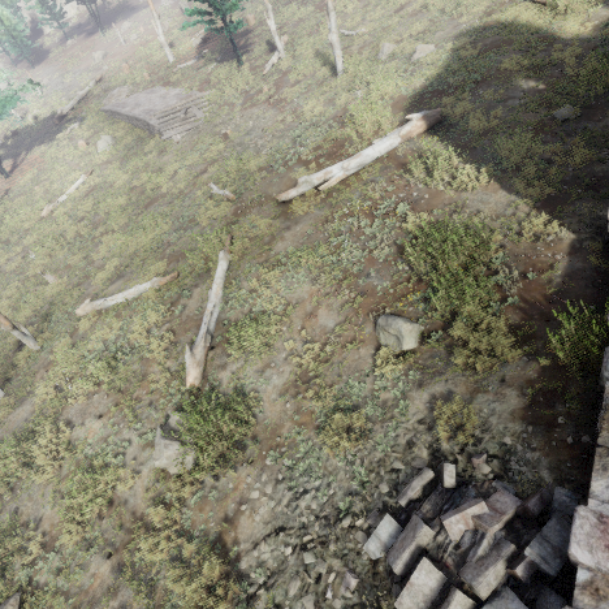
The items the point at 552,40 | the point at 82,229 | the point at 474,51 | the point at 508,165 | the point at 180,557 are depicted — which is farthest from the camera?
the point at 82,229

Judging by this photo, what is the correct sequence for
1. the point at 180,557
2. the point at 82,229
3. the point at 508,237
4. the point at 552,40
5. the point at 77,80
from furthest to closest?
the point at 77,80, the point at 82,229, the point at 552,40, the point at 508,237, the point at 180,557

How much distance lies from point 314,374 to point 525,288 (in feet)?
15.4

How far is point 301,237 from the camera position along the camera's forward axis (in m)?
12.0

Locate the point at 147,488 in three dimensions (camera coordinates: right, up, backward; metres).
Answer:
(-3.31, -3.86, -9.24)

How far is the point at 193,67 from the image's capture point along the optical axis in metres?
29.8

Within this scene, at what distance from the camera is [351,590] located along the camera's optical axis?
20.3ft

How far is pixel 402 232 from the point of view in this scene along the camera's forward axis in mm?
10497

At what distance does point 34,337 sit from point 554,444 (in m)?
15.0

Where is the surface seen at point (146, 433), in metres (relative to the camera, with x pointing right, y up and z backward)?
(-3.65, -2.95, -9.99)

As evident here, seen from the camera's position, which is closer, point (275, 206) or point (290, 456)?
point (290, 456)

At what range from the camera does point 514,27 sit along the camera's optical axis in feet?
44.5

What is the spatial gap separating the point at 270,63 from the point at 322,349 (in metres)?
20.3

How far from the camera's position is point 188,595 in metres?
7.17

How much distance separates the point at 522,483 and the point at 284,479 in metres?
4.04

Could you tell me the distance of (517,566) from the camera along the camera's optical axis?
5107mm

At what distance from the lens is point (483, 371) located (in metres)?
7.54

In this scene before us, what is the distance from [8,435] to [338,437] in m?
8.96

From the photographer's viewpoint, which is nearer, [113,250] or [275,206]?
[275,206]

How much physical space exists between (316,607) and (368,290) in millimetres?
5978

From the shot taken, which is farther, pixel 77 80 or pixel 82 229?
pixel 77 80

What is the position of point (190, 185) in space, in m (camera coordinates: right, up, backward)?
(-4.90, 5.20, -17.72)

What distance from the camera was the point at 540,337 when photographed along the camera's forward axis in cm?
749
